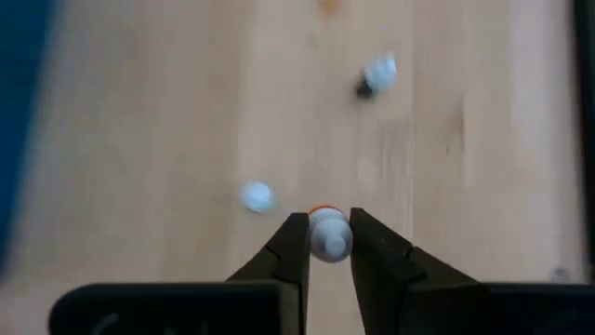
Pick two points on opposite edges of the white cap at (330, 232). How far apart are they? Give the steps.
True size ≈ 1.8 cm
Endpoints: (330, 206), (332, 262)
Size in pixels = √((332 - 330)² + (262 - 206)²) = 56 px
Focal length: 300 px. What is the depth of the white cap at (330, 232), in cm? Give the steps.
Depth = focal length · true size / size in pixels = 300 · 1.8 / 56 = 9.6 cm
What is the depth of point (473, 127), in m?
0.240
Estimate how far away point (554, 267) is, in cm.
23.2
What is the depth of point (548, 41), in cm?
26.0
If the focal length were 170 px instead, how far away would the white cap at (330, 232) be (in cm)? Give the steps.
Depth = focal length · true size / size in pixels = 170 · 1.8 / 56 = 5.5 cm
